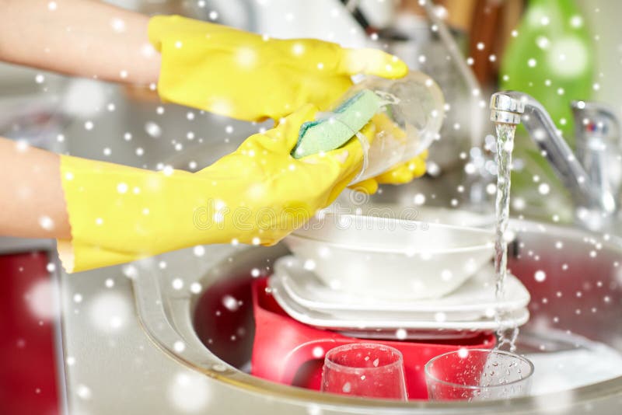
1. Could you estimate how far the spot at [526, 341] is from the camera (cm)? Number only.
107.7
2. Which is nearer to the camera, would you say: the spot at [259, 48] or the yellow rubber glove at [200, 197]?
yellow rubber glove at [200, 197]
3. How much distance separates the camera from the stack of white plates at [397, 312] (cm)? Number only.
89.7
4. how far between the clear glass tumbler at [478, 375] and the white plate at [386, 318]
Give it in cm. Number only.
11.3
5. As seen in the photo, which lies farther from the camera: the white bowl at [390, 255] or the spot at [599, 282]?
spot at [599, 282]
